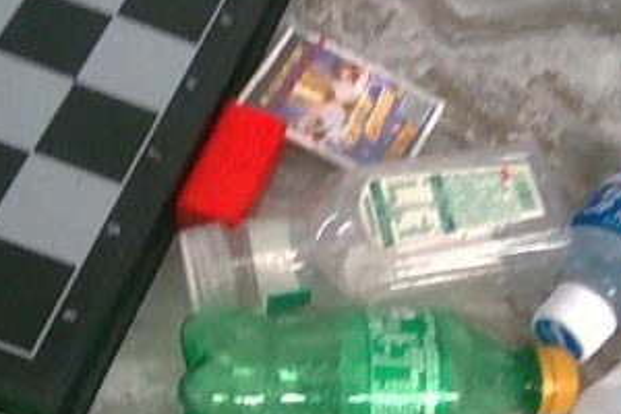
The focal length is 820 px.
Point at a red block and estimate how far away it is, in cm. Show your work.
Location: (234, 162)
Edges: (199, 155), (263, 190)
Apparent span = √((263 − 199)² + (190 − 155)²) = 73 px
Physical span ≈ 3.2 cm
Depth = focal length × physical span / apparent span = 820 × 3.2 / 73 = 35.9 cm
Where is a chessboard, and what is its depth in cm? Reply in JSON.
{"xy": [1, 58], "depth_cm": 35.1}
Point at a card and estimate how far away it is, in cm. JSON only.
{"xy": [342, 100], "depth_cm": 39.8}
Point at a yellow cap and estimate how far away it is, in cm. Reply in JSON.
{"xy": [557, 381], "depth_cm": 33.1}
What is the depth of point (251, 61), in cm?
40.1
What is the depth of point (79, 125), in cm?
34.5
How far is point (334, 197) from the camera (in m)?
0.34
